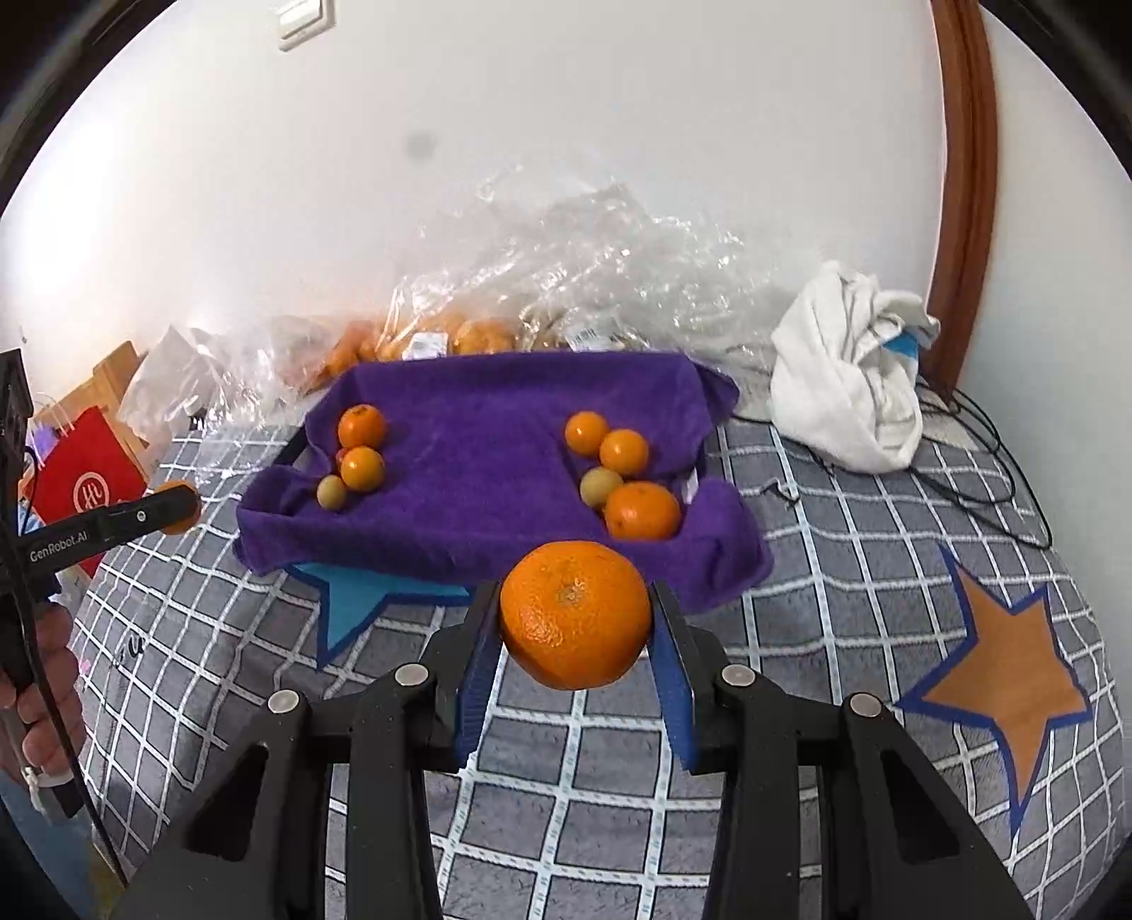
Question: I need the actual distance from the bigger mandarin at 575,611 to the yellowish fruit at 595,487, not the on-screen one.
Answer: 6.6 in

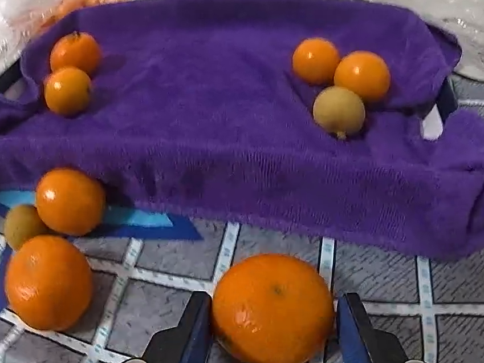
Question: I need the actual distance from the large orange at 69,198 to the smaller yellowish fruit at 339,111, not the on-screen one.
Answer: 5.4 in

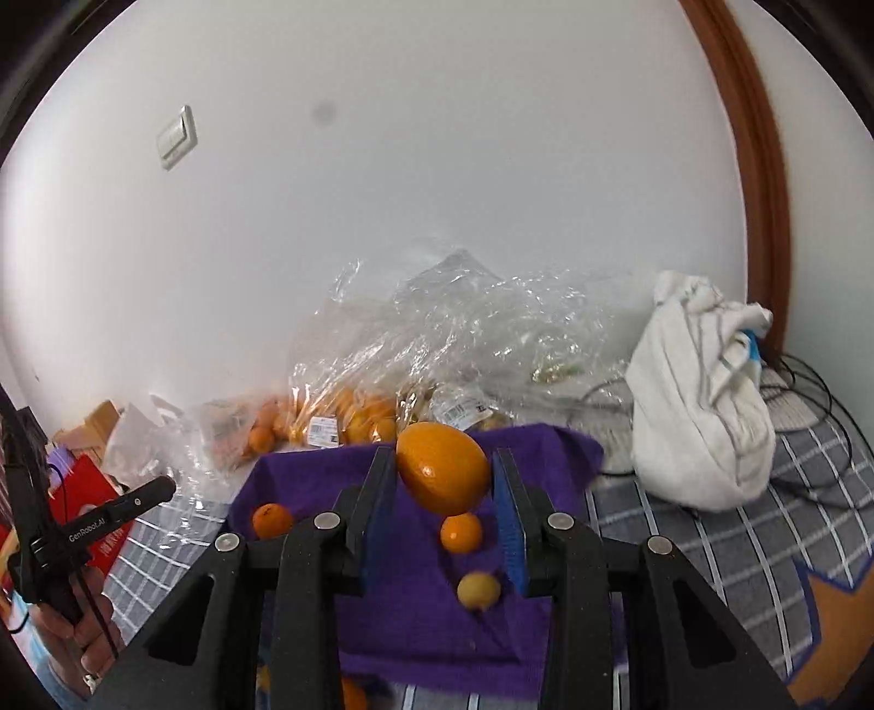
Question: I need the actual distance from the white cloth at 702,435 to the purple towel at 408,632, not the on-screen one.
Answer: 9.6 in

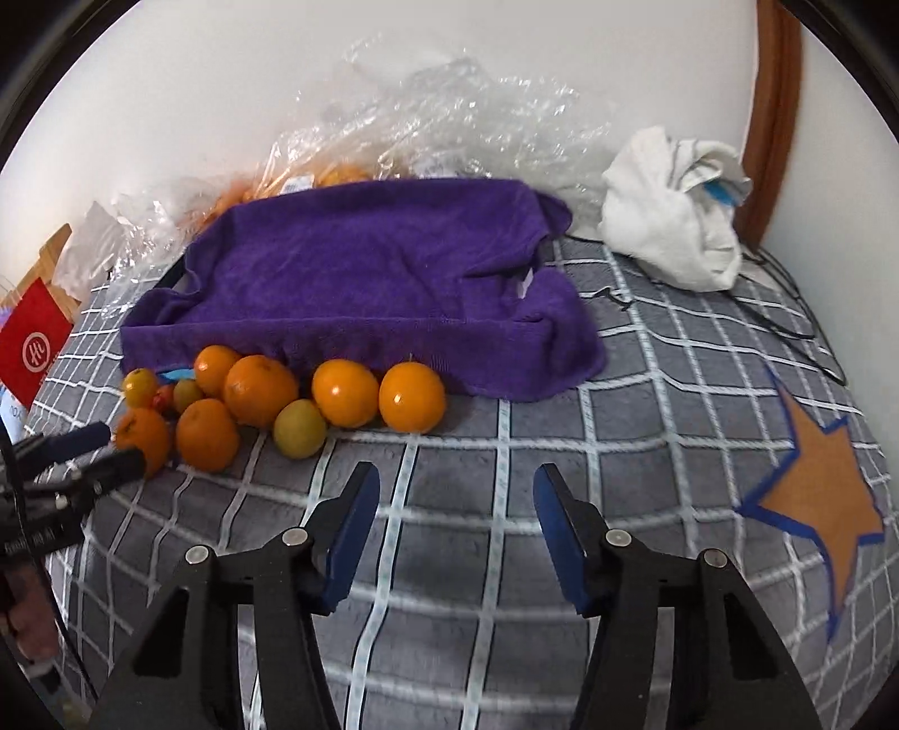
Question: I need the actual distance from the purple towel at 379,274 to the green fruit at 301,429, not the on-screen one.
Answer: 5.3 in

